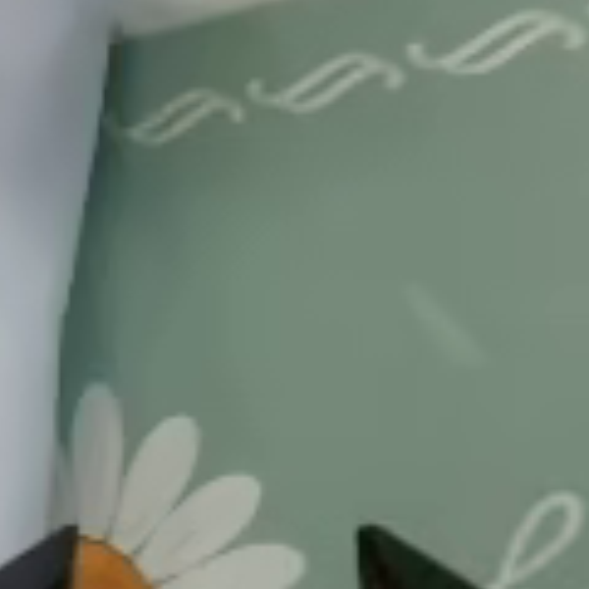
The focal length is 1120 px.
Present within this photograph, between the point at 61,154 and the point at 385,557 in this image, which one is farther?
the point at 61,154

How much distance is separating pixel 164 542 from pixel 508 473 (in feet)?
0.283

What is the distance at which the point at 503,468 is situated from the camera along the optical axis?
24.4 centimetres

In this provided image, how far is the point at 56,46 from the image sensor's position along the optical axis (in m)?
0.248

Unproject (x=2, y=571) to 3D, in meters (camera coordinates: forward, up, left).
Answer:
(0.166, -0.042, 0.044)

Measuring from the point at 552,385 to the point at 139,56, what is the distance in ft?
0.377

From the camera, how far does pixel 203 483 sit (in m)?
0.267

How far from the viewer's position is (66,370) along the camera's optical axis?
0.902ft

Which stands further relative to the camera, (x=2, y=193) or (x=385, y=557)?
(x=2, y=193)

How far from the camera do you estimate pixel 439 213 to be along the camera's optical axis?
239 millimetres

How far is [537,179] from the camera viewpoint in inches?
9.15

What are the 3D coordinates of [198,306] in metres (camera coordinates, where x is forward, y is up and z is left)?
(0.259, -0.003, 0.022)

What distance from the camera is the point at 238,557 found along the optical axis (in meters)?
0.268

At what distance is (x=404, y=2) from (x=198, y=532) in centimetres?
13.1

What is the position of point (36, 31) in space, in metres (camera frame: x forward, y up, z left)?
(0.248, 0.058, 0.057)

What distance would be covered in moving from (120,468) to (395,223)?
0.302 ft

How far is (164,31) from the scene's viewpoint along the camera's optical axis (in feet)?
0.821

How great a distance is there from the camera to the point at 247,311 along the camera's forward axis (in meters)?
0.256

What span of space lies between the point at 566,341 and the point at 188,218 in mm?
87

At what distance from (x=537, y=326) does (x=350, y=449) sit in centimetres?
5.0
